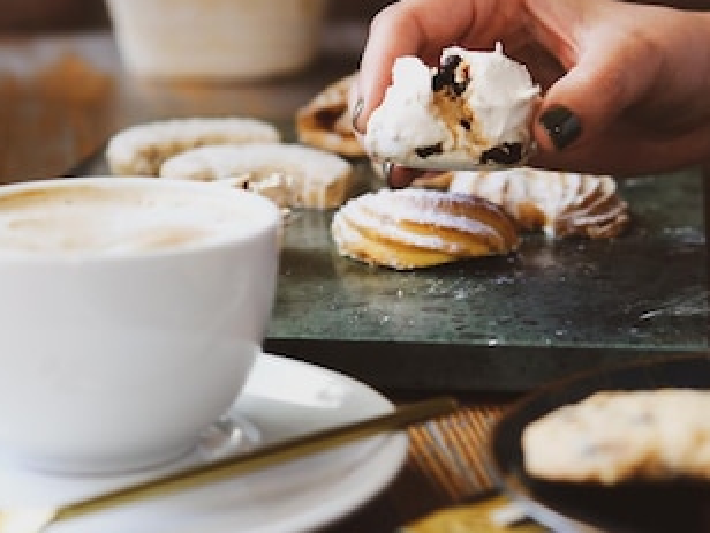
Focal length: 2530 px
[request] The length of the meringue cookie with cream at pixel column 455, row 111 is what in inches? Return JSON.
[reply] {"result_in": 2.2}
[request] From this vantage point, how far off is the meringue cookie with cream at pixel column 455, row 111 in inches? Return JSON.
[reply] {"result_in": 31.9}
[request] how far between the gold spoon at pixel column 38, row 518 and the green marble board at pixel column 503, row 301
Use inches. Return JSON.
[reply] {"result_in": 9.7}
[request] Tell me which of the gold spoon at pixel column 38, row 518 and the green marble board at pixel column 503, row 301 sits nearer to the lens. Return JSON.
[reply] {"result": "gold spoon"}
